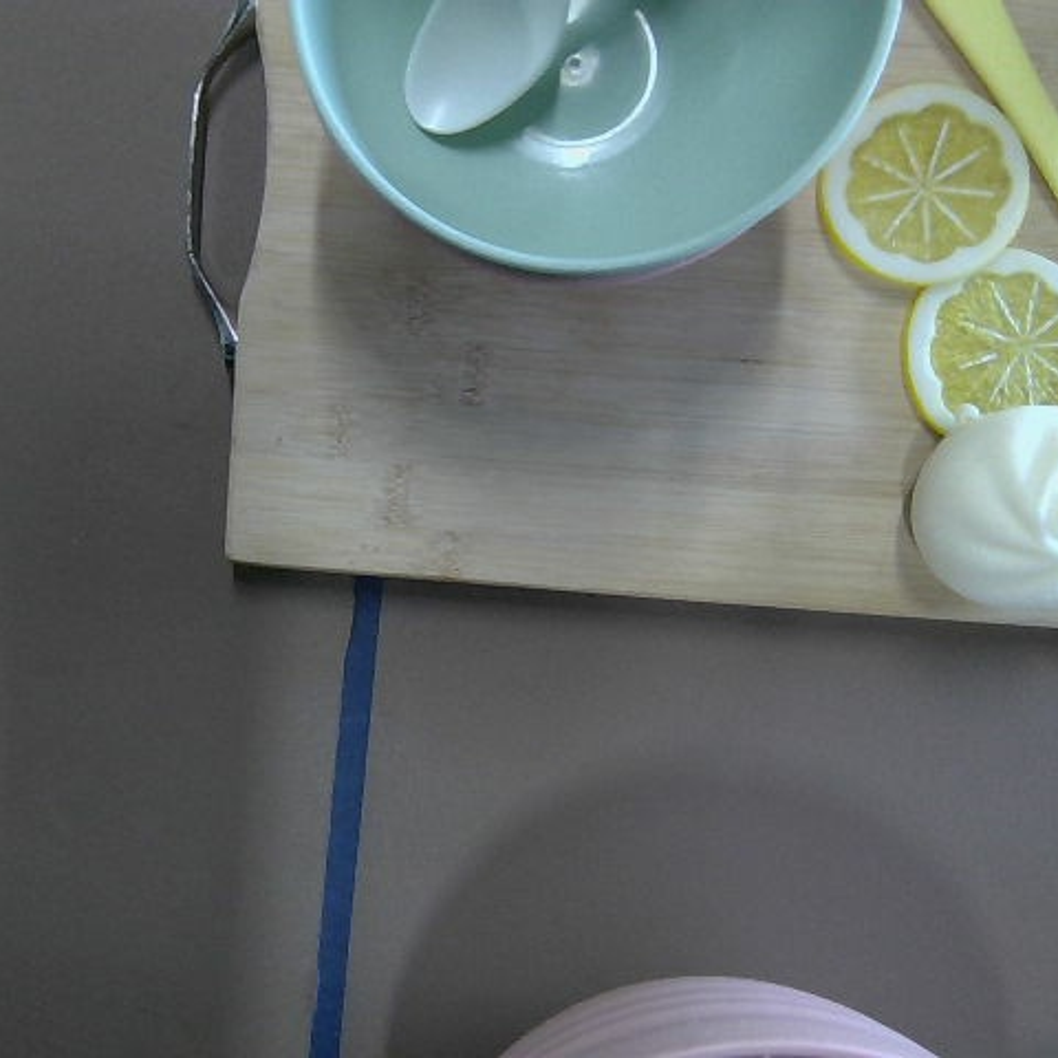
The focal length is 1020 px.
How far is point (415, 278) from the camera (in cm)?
30.5
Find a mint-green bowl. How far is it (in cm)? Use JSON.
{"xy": [684, 115], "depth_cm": 27.5}
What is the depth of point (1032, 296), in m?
0.30
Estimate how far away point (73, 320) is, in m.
0.32
